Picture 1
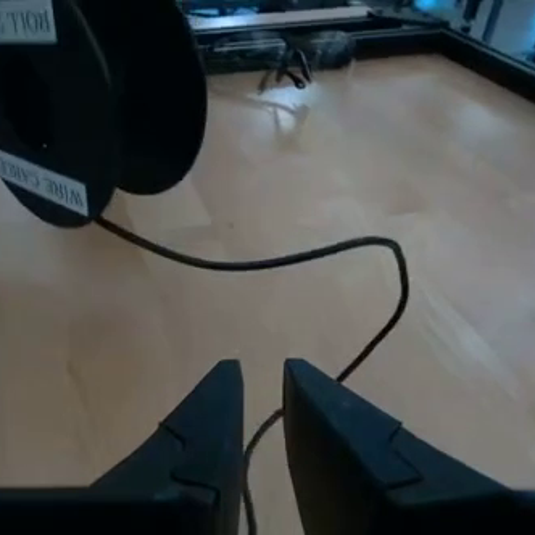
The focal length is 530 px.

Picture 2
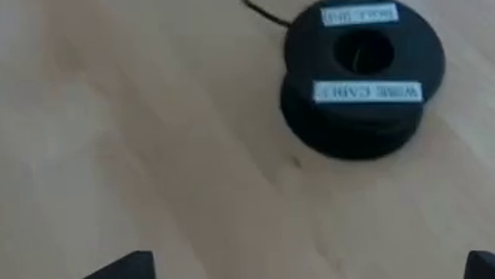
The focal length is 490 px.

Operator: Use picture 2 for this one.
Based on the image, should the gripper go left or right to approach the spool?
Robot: Right
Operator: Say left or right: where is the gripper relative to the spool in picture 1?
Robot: Right
